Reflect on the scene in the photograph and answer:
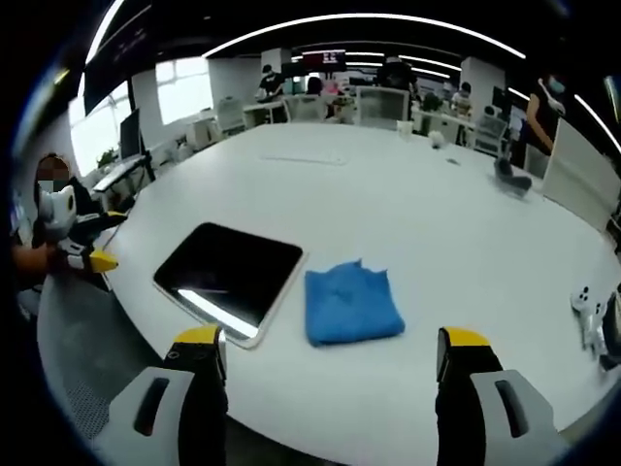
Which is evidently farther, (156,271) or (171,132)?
(171,132)

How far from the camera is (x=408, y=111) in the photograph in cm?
142.6

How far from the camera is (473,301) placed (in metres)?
0.214

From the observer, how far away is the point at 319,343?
0.196 m

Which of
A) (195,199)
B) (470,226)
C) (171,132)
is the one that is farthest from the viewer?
(171,132)

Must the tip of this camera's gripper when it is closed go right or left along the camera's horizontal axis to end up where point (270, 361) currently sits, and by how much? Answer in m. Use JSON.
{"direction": "left", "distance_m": 0.066}

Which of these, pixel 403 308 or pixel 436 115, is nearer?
pixel 403 308

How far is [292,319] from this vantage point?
218mm

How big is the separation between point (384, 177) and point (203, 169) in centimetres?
60.0

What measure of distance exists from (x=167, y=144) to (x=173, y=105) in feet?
3.396

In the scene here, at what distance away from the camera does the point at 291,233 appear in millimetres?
330

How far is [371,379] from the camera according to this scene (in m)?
0.163

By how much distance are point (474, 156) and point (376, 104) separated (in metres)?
1.115

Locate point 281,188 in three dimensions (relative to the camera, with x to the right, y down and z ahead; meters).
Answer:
(-0.093, -0.109, 0.448)

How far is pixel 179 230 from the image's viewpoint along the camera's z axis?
13.75 inches

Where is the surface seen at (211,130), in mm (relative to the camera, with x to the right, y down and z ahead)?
(-2582, -2454, 3738)

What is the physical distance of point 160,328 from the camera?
0.629 ft

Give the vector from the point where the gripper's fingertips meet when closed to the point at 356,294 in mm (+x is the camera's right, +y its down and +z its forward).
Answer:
(26, 9, 93)

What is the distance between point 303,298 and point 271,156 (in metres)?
0.536

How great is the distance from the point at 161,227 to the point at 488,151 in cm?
304.1

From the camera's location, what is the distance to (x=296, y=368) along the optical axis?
175 millimetres

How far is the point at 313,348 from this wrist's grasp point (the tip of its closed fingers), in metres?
0.091

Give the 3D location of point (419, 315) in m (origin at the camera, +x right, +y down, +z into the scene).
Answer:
(0.115, 0.093, 0.213)

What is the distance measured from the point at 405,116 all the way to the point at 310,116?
1066 mm

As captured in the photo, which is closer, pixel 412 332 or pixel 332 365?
pixel 332 365

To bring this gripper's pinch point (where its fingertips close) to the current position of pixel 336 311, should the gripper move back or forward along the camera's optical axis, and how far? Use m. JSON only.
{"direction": "forward", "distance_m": 0.078}

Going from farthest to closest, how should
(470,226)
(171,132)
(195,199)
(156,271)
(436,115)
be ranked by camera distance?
(171,132) → (436,115) → (195,199) → (470,226) → (156,271)
